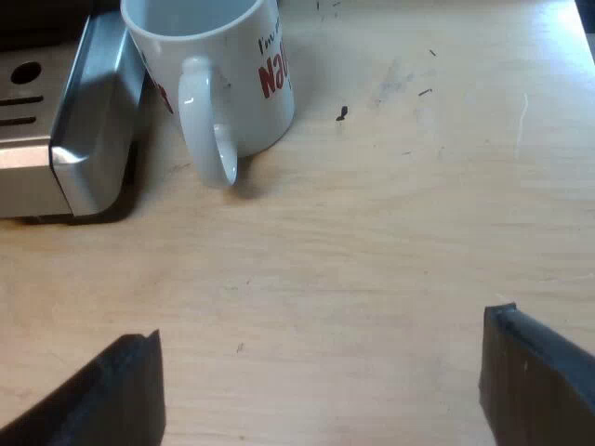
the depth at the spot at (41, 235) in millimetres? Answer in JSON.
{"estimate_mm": 349}

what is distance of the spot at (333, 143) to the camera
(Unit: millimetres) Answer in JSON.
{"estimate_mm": 360}

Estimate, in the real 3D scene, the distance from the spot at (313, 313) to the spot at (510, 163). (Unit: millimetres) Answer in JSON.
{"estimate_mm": 147}

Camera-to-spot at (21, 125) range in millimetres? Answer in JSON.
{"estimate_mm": 316}

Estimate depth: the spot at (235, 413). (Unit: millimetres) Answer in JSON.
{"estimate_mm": 277}

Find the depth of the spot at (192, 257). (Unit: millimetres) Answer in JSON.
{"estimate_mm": 327}

